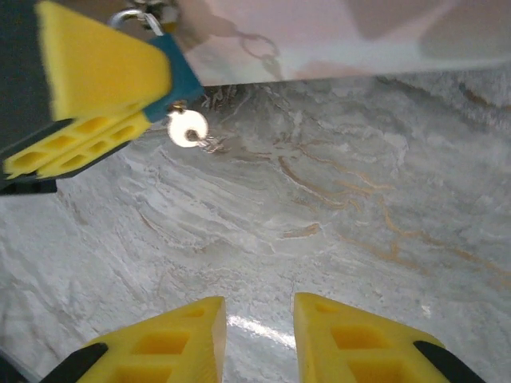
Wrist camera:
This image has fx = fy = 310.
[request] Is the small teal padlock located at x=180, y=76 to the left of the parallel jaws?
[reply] yes
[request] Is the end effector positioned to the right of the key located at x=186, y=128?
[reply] yes
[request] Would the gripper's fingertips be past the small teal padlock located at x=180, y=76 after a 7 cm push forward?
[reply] yes
